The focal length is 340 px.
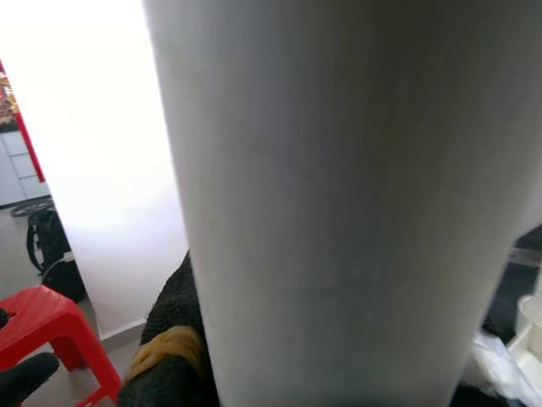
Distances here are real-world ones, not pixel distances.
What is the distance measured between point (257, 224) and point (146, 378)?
41 millimetres

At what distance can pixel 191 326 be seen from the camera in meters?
0.077

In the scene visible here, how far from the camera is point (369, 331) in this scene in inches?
2.46

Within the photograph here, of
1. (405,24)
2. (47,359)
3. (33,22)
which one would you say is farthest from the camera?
(33,22)

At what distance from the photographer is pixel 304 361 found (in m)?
0.066

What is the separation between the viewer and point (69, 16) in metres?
0.909

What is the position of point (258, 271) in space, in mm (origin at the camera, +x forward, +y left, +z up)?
(61, 2, -13)

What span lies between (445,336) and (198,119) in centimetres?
6.0

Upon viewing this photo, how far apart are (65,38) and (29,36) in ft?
0.263

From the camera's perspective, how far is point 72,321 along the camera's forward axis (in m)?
0.888

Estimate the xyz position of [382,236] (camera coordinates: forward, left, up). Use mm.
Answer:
(56, -18, -6)

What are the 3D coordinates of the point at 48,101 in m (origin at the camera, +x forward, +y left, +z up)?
(0.946, 0.617, 0.274)

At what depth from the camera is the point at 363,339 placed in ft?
0.208

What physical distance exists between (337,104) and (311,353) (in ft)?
0.149

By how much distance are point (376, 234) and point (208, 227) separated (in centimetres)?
2.9

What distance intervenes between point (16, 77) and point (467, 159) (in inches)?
44.60

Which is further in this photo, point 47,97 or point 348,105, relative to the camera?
point 47,97

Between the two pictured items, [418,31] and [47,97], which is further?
[47,97]

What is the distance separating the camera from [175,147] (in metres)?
0.063

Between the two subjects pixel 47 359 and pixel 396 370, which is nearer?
pixel 396 370

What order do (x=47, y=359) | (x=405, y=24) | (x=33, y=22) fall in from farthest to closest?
(x=33, y=22) → (x=47, y=359) → (x=405, y=24)

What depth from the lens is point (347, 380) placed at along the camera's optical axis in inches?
2.65

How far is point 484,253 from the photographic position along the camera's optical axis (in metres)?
0.060
